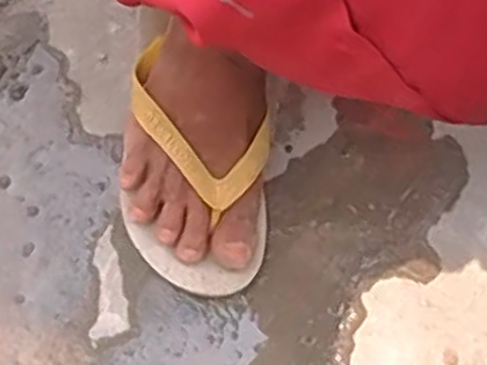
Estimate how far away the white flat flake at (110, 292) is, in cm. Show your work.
Edges: (110, 225), (110, 340)
Real size ~ 7.9 cm
Apparent size = 340 - 225 = 115 px
Focal length ~ 760 px
Distance from the camera = focal length * real size / apparent size = 760 * 7.9 / 115 = 52.2 cm
